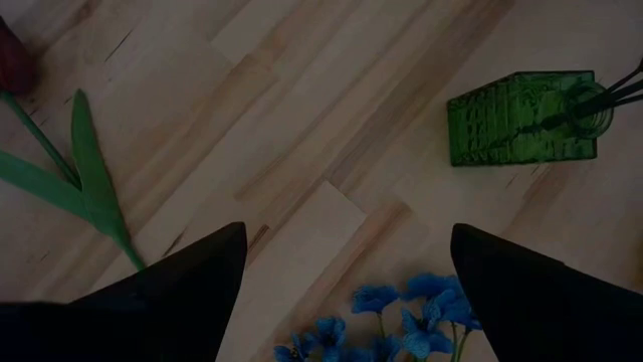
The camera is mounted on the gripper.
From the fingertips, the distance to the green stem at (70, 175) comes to 0.192 metres.
